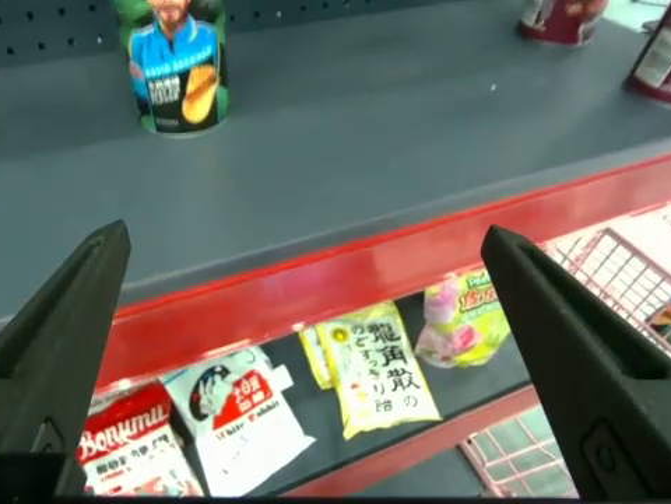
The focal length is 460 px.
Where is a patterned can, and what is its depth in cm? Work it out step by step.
Location: (175, 63)
Endpoints: (128, 68), (225, 64)
Span in pixels = √((225 − 128)² + (68 − 64)²) = 97 px
Physical span ≈ 6.1 cm
Depth = focal length × physical span ÷ span in pixels = 460 × 6.1 ÷ 97 = 28.9 cm
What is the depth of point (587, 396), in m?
0.086
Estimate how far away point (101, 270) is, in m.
0.111
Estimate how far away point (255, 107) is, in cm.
34.7
